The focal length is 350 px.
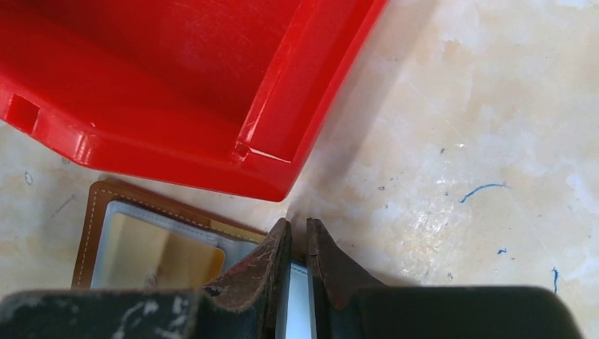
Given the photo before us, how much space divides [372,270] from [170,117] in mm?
102

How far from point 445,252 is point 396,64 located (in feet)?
0.264

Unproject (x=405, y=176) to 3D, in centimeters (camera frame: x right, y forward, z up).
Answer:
(4.4, 14.2, -0.3)

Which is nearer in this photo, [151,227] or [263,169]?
[263,169]

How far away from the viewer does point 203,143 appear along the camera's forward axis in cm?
10.2

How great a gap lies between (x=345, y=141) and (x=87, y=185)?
0.406ft

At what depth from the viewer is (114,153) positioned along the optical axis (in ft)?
0.264

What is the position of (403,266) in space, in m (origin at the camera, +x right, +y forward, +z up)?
(0.045, 0.147, -0.042)

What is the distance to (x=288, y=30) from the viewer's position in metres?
0.101

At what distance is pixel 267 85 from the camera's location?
10.4 centimetres

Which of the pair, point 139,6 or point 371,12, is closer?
point 371,12

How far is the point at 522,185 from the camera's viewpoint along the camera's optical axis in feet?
0.444

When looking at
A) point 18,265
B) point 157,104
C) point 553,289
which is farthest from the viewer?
point 18,265

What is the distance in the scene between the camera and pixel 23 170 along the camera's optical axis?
170 millimetres

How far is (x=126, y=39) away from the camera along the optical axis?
0.152m

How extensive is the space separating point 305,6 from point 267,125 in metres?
0.036

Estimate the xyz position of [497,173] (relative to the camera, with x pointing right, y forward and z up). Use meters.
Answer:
(0.080, 0.136, -0.001)

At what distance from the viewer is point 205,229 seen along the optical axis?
0.507ft

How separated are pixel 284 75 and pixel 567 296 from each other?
0.477 feet

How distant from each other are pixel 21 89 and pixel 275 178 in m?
0.068

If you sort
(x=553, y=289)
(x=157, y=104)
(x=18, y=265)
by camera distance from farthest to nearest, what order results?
(x=18, y=265), (x=553, y=289), (x=157, y=104)

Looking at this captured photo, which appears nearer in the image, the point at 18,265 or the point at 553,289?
the point at 553,289

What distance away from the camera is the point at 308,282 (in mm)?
148
